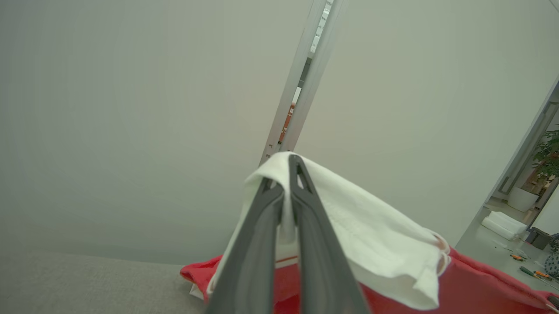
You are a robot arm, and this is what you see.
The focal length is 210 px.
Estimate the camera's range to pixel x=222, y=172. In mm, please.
556 mm.

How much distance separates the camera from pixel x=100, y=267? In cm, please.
25.2 cm.

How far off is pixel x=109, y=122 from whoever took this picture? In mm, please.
456 mm.

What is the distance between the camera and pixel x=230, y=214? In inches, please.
23.8 in.

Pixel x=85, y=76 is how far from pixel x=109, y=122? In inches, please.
3.9 in.

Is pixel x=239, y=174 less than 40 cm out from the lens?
Nope.

